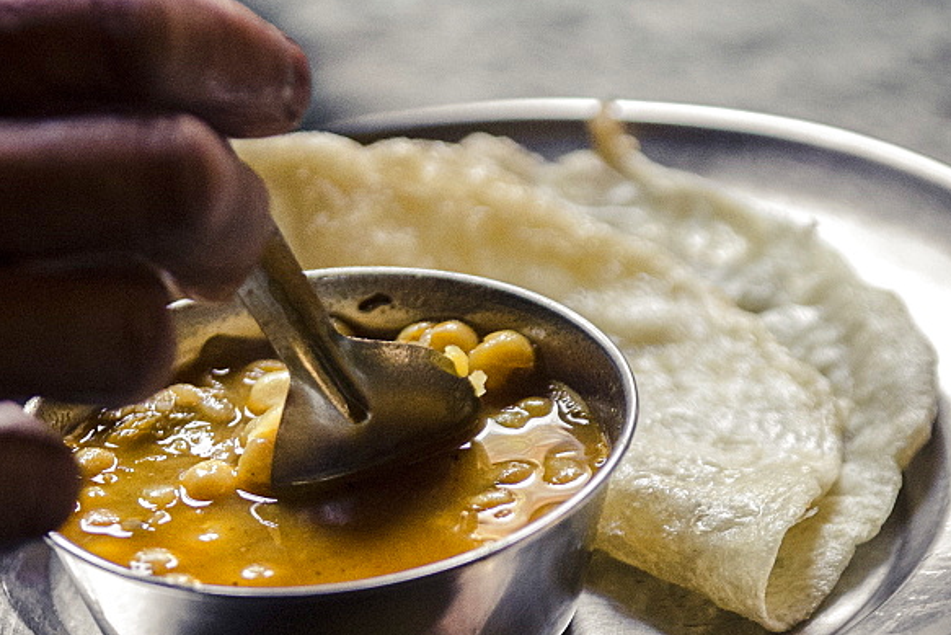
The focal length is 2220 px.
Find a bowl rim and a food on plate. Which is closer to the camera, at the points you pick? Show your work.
Bowl rim: at (444, 562), depth ≈ 35.9 cm
Food on plate: at (689, 327), depth ≈ 45.9 cm
Compare the depths: 35.9 < 45.9
Answer: bowl rim
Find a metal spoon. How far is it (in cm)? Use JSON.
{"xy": [320, 363], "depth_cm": 38.3}
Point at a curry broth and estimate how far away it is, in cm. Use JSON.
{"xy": [330, 536], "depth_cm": 38.5}
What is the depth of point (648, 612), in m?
0.41
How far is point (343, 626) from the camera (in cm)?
35.9
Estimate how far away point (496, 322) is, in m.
0.43
